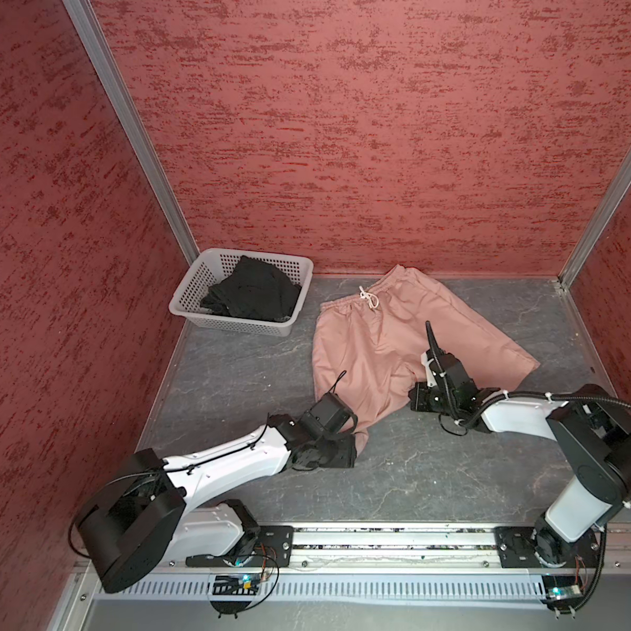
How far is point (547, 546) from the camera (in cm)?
66.5
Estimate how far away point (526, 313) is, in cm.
115.1
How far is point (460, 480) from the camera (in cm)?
83.9
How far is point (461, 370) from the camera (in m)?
0.75
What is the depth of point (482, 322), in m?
1.10
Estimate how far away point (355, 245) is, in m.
1.17
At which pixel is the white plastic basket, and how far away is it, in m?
(207, 267), 1.160 m
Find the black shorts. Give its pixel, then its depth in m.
(243, 292), 1.080 m
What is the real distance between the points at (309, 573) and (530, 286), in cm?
99.1
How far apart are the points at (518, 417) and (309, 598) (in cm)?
51.1
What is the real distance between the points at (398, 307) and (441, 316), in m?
0.13
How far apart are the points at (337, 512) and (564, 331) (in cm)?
80.1
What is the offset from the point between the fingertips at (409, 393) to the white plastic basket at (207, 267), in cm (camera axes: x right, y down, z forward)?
-59.3, -34.1, 20.6
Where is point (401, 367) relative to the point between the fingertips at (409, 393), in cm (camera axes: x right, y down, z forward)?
-1.7, -6.0, 3.1
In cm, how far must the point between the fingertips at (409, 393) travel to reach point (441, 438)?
12.9
